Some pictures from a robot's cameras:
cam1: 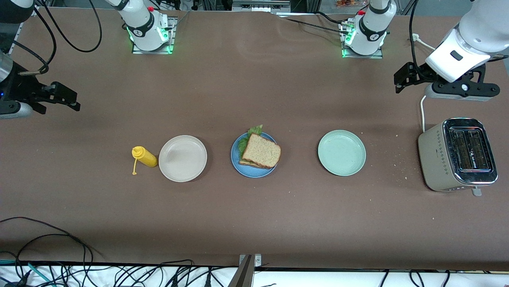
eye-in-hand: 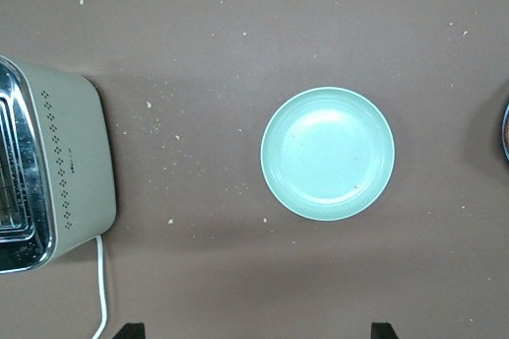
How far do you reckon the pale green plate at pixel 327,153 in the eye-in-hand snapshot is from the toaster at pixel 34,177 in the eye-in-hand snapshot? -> approximately 0.382 m
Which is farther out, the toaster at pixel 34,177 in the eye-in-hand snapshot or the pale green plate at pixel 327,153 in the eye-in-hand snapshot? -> the pale green plate
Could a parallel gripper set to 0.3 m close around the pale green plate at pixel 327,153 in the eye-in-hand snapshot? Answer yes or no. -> yes
